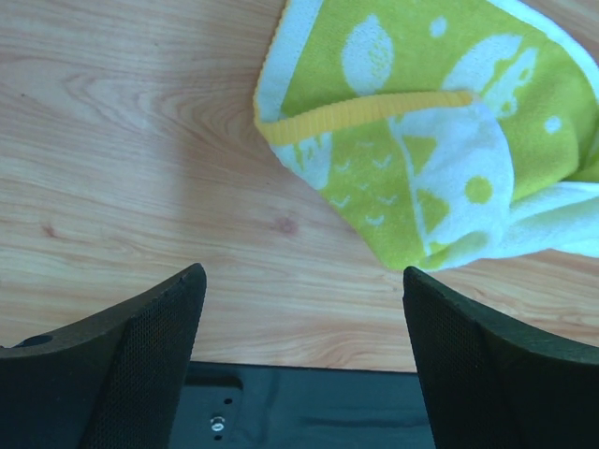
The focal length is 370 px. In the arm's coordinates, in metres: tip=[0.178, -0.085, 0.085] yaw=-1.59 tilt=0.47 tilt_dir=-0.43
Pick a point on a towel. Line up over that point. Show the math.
Towel: at (440, 140)
Spot straight below the gripper: (277, 206)
Offset right in the picture: about 0.081 m
Offset up in the picture: about 0.043 m
Picture right, in the arm's axes = (cos(yaw), sin(yaw)) = (cos(-1.59), sin(-1.59)) = (-0.019, -1.000)
Picture up, in the arm's axes = (-sin(yaw), cos(yaw)) = (1.000, -0.019)
Move = offset right * picture right + offset up * picture up = 0.081 * (-0.019, -1.000) + 0.043 * (1.000, -0.019) = (0.041, -0.082) m
New position = tip + move = (0.178, -0.085) + (0.041, -0.082) = (0.219, -0.167) m
Length of the move = sqrt(0.041^2 + (-0.082)^2) = 0.092 m
Lined up before moving (within 0.02 m)? 0.092 >= 0.02, so no
